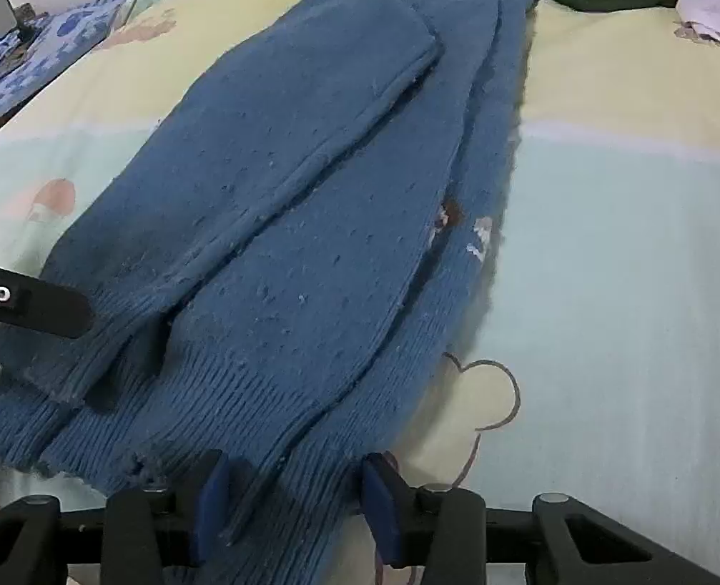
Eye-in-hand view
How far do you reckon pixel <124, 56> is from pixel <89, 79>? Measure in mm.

Around 46 millimetres

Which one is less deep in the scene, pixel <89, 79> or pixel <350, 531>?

Pixel <350, 531>

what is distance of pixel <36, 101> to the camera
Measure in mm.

Around 467 millimetres

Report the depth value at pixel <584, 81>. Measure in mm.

Around 295 millimetres

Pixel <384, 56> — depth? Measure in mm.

Around 285 millimetres

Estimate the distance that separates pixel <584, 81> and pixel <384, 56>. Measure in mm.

Around 127 millimetres

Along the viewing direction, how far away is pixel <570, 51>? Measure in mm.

Around 322 millimetres

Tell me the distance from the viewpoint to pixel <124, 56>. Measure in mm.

Around 479 millimetres

